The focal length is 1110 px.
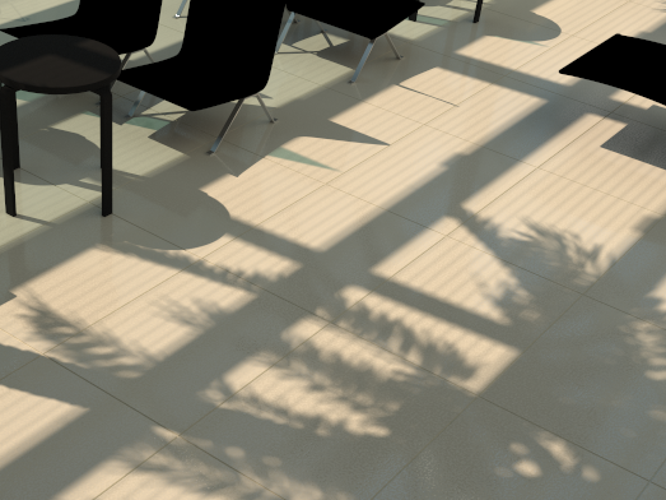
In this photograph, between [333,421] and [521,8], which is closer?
[333,421]

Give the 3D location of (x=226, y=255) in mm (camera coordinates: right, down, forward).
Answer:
(-564, 32, 5844)

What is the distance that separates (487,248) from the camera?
621 centimetres

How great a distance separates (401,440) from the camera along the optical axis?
4.76 m

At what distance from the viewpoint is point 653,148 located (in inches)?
296

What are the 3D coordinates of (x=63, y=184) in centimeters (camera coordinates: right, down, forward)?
(-154, -37, 628)

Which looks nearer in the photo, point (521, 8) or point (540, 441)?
point (540, 441)

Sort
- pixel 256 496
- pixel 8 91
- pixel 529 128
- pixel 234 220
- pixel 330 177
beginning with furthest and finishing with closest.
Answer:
1. pixel 529 128
2. pixel 330 177
3. pixel 234 220
4. pixel 8 91
5. pixel 256 496

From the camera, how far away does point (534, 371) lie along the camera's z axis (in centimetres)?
530

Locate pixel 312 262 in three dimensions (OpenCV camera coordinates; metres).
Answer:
(-0.11, 0.07, 5.89)

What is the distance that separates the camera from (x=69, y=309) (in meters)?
5.28

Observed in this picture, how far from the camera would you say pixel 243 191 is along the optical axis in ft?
21.1

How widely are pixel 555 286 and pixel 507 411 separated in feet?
3.75

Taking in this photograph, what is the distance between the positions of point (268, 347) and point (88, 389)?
888mm

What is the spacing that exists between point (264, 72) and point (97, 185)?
1.36 metres

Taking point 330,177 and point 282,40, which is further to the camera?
point 282,40

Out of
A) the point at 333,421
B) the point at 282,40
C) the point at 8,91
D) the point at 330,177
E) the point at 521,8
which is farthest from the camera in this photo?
the point at 521,8

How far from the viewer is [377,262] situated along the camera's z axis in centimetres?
596

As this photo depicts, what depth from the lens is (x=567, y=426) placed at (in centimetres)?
498

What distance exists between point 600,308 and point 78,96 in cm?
360

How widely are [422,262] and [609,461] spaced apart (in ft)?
5.33

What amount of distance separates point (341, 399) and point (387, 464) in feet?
1.45

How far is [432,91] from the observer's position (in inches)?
312
